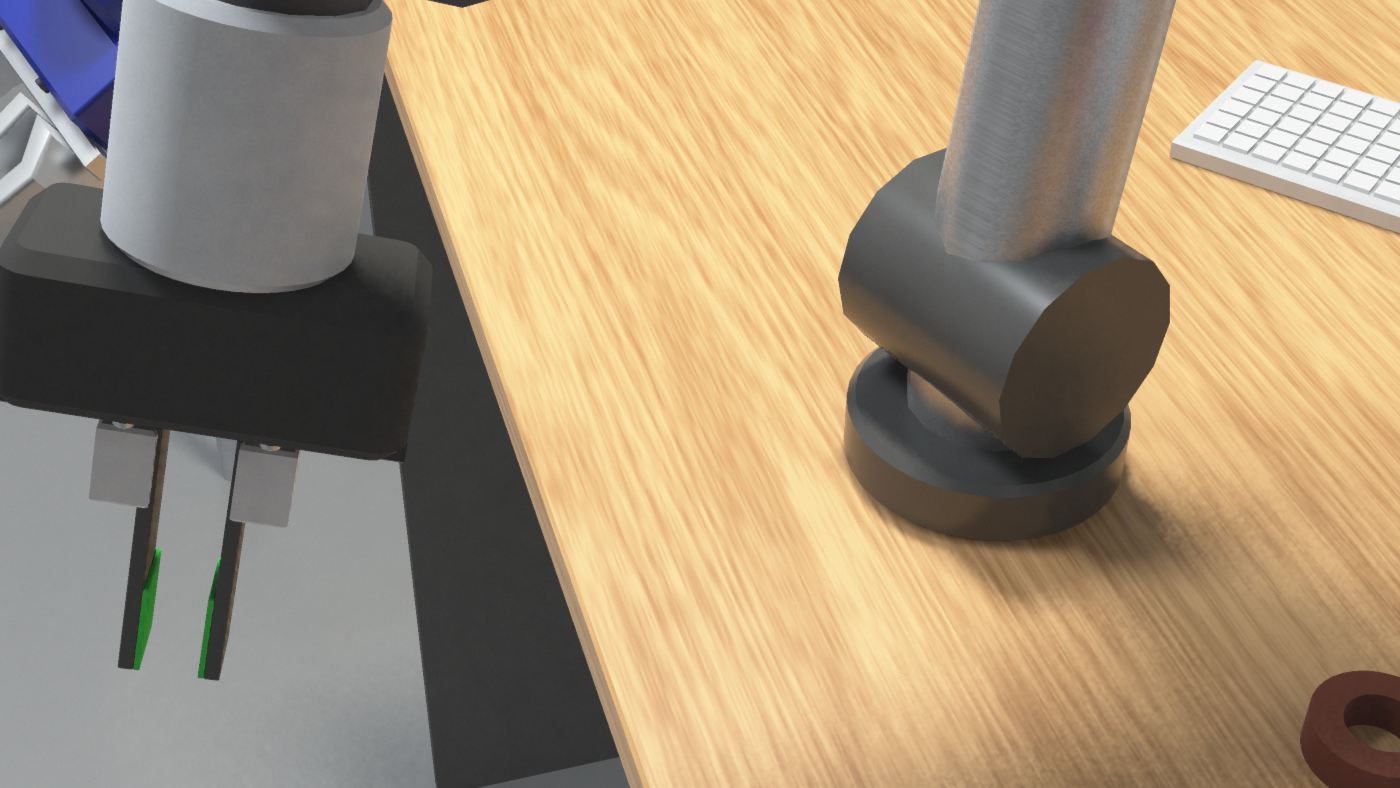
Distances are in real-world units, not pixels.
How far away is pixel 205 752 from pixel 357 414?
1.607m

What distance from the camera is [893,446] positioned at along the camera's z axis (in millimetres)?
915

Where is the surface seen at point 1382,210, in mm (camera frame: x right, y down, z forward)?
(398, -107, 1125)

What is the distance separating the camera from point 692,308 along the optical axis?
106.2 cm

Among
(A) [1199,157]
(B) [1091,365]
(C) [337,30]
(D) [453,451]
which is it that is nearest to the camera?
(C) [337,30]

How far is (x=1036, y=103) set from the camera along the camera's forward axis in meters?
0.813

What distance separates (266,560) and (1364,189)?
1.404 metres

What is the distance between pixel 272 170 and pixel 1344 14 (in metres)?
1.098

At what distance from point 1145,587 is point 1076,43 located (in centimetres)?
25.8

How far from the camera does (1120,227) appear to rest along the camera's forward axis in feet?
3.709

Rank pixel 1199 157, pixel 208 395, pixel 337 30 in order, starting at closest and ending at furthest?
pixel 337 30, pixel 208 395, pixel 1199 157

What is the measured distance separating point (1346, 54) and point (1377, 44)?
0.029 meters

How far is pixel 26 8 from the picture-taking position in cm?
55.6

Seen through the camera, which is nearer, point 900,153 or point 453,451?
point 900,153

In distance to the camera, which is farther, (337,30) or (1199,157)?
(1199,157)

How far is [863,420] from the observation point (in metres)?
0.930

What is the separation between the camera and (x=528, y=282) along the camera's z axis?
1.080m

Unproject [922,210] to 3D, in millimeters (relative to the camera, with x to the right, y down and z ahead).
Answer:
(103, -85, 888)

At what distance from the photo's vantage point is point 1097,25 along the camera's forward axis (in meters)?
0.790

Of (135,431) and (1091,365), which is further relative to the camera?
(1091,365)

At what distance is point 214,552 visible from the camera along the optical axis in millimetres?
2192

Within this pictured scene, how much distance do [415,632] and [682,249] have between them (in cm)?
108.7

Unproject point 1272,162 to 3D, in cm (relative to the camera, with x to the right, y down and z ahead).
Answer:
(34.5, -14.0, 116.2)
